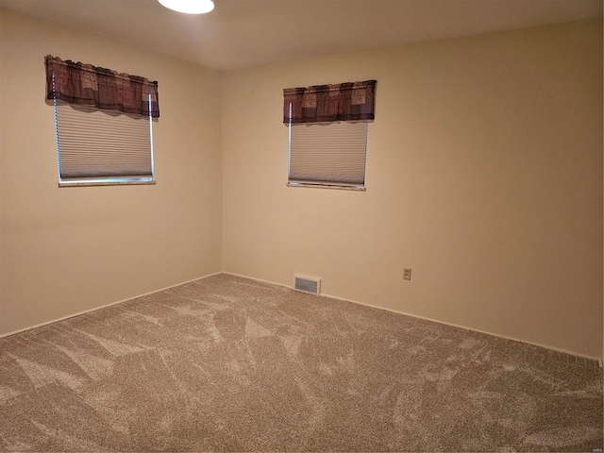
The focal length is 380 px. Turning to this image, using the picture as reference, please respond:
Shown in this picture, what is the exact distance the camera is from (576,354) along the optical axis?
9.29ft

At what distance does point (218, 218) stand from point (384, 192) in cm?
210

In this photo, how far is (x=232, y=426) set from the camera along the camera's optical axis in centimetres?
197

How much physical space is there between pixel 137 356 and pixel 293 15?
2.62 metres

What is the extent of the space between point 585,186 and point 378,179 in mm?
1550

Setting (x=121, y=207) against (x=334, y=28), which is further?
(x=121, y=207)

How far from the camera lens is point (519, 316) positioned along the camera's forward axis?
3.02 metres

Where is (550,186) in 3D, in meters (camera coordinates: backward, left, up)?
(-2.81, -1.83, 0.29)

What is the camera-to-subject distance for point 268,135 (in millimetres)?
4180

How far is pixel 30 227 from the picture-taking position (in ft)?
9.64

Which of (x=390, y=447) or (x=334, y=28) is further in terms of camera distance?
(x=334, y=28)

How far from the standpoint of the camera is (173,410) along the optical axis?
208 centimetres

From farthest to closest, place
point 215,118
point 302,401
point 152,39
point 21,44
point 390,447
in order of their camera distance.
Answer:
point 215,118
point 152,39
point 21,44
point 302,401
point 390,447

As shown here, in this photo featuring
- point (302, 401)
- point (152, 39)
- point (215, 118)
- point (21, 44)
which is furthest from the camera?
point (215, 118)

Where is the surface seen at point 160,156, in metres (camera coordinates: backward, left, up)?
(-3.86, 1.42, 0.71)

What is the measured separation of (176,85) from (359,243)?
2.45m

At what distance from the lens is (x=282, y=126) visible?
407cm

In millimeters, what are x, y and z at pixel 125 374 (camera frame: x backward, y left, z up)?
(-2412, 1109, -930)

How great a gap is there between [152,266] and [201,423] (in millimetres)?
2268

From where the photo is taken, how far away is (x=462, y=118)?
3.11m

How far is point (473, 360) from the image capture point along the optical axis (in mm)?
2717

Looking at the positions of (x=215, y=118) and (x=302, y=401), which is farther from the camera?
(x=215, y=118)

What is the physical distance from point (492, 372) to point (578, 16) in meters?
2.47
